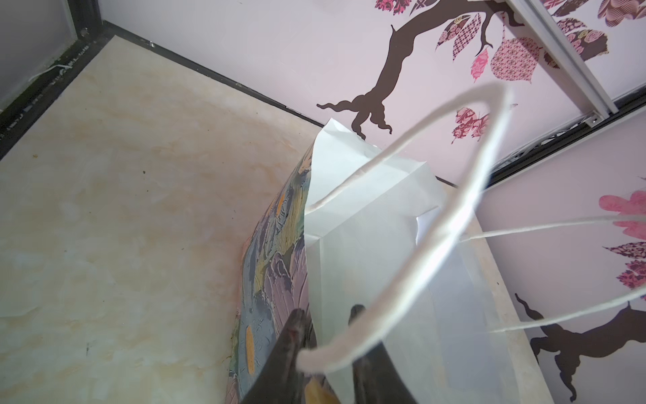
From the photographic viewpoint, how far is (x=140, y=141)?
0.349m

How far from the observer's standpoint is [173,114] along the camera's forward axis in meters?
0.399

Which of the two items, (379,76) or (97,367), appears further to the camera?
(379,76)

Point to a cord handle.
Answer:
(451, 224)

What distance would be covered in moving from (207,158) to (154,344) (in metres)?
0.258

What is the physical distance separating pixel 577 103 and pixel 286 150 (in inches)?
33.13

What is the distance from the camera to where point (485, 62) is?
0.549 m

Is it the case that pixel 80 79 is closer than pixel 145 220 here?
No

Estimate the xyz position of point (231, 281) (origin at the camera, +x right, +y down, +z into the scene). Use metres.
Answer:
(-0.136, 0.121, 0.325)

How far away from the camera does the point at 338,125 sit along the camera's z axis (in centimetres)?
14.7

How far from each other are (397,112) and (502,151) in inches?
18.36

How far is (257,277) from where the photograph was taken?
15.8 cm

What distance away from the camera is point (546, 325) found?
67.0 centimetres

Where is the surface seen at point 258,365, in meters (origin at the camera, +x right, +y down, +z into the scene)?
(-0.041, 0.097, 0.136)

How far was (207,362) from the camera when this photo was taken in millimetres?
271

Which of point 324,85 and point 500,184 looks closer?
point 324,85

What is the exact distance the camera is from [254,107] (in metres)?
0.510

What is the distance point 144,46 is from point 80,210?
0.339 meters
